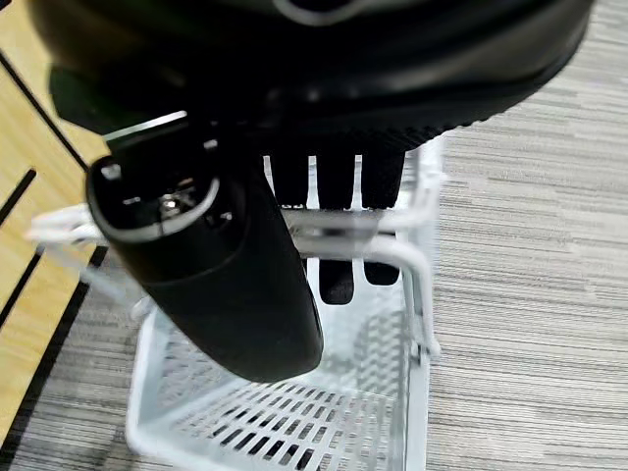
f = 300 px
[INFO] excess range of the point at <72, 436> relative to the point at <148, 274>: 0.468 m
[INFO] the point at <49, 420> depth: 0.540 m
[INFO] sensor-to-point at <294, 230> distance: 0.101 m
[INFO] depth at the point at <520, 274>: 0.712 m
[INFO] the point at <315, 396> distance from viewpoint: 0.351 m
[INFO] the point at <600, 110> depth from viewpoint: 1.062 m
[INFO] measured distance the point at <49, 420> to the point at <72, 436>: 0.057 m
